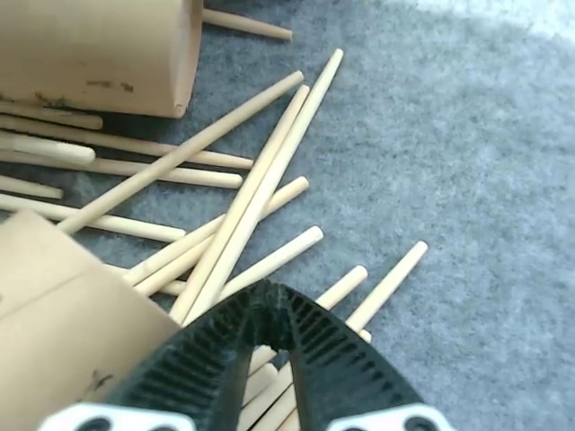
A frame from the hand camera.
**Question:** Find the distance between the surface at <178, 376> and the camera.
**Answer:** Approximately 3.3 inches.

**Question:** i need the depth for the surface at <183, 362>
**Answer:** Approximately 3.5 inches.

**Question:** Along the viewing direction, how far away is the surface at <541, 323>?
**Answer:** Approximately 5.9 inches.

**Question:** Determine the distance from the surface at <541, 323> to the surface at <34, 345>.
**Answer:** Approximately 6.3 inches.

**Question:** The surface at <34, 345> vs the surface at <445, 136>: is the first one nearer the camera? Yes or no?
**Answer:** Yes.

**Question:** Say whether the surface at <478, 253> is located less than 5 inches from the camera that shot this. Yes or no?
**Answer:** No.

